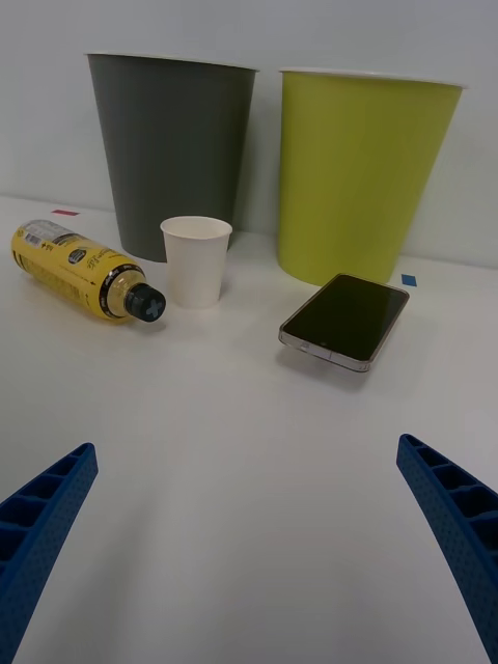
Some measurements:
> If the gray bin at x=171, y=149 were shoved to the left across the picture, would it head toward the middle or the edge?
the edge
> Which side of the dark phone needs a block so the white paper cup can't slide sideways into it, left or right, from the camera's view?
left
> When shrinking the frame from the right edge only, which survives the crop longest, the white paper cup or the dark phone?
the white paper cup
